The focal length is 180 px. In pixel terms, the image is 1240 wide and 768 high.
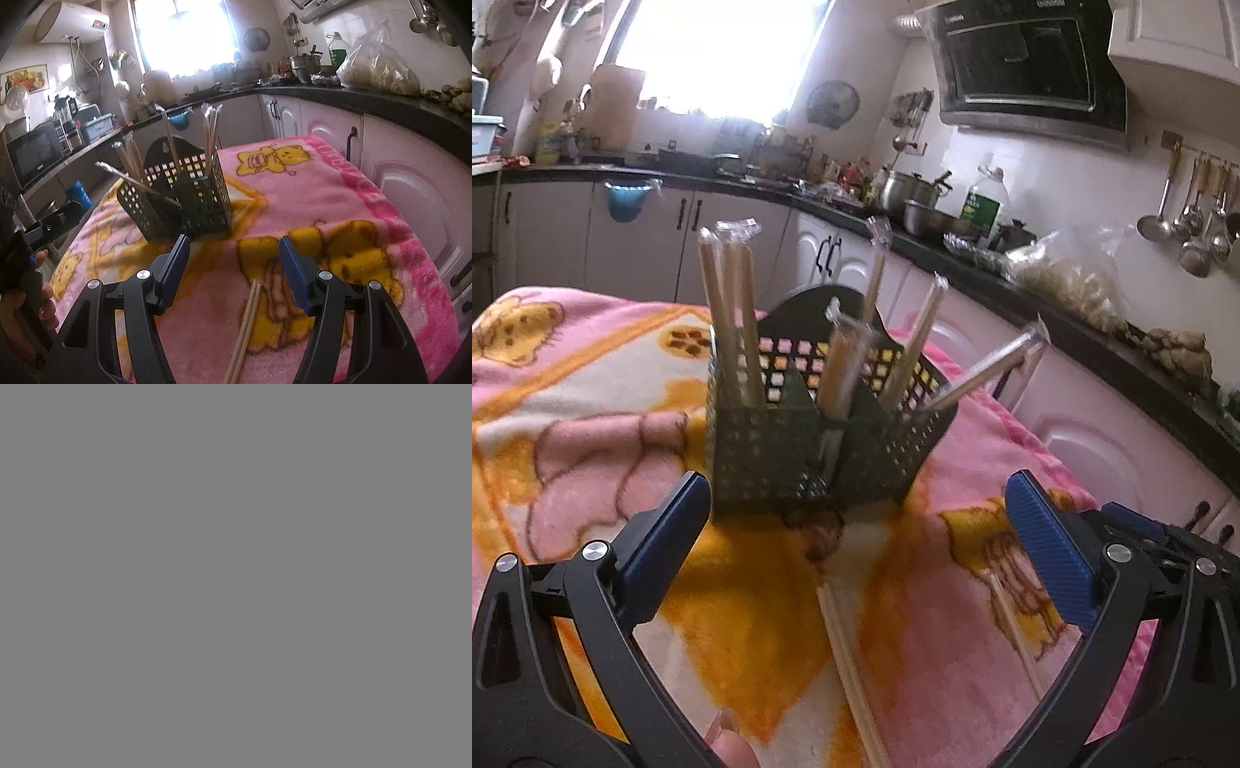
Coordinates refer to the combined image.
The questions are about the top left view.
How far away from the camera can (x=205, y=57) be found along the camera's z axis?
1.590 metres

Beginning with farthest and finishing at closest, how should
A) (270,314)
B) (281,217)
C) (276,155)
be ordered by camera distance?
(276,155) > (281,217) > (270,314)

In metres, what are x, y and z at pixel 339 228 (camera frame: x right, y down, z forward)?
(0.142, 0.047, 0.214)

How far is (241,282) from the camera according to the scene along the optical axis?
210mm

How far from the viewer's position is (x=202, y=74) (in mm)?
1656

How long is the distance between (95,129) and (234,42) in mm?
1676

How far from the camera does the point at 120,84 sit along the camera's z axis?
137.8cm

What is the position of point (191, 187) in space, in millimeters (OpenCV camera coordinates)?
(-59, -10, 245)

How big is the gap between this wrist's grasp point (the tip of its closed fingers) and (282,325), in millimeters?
115

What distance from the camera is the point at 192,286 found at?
8.54 inches

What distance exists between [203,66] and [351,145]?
1918mm

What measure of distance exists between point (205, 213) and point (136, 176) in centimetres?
15.1

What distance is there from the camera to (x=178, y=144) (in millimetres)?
284

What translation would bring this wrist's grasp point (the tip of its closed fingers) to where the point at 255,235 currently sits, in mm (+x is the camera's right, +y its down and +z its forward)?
(30, 26, 140)

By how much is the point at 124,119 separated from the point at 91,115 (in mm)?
425

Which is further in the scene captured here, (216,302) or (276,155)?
(276,155)

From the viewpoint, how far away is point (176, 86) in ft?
5.569

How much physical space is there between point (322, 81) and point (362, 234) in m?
0.552

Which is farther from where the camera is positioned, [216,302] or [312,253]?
[312,253]

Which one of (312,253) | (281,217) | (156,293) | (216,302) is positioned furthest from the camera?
(281,217)

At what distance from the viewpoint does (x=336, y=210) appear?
265 millimetres

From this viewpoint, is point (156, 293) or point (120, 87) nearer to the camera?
point (156, 293)

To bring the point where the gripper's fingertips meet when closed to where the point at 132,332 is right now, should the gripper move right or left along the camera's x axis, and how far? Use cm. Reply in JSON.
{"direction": "left", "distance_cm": 3.6}

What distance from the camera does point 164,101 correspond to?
171.3 cm

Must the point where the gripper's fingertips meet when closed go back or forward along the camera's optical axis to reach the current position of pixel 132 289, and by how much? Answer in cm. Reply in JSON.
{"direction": "back", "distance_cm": 6.8}

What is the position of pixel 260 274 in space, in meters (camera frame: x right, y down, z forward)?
(0.033, 0.101, 0.212)

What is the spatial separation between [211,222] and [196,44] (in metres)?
2.158
